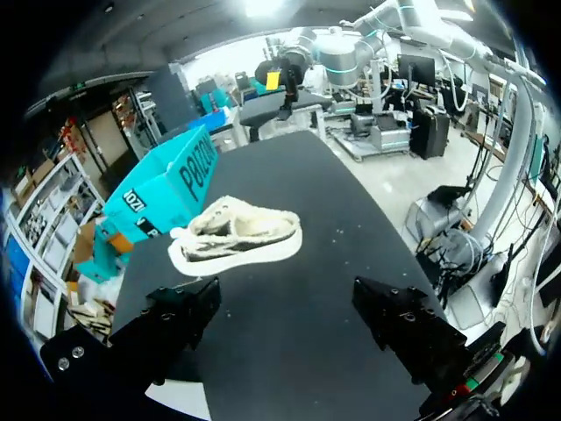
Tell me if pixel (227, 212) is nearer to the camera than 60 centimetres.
Yes.

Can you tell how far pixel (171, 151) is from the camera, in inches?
Approximately 25.0 inches.

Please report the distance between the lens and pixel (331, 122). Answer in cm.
Approximately 271.3 centimetres.

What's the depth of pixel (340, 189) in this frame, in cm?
Approximately 41.1 centimetres.

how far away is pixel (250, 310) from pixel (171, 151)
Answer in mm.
Approximately 704 millimetres.

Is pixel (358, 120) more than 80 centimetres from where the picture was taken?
Yes.

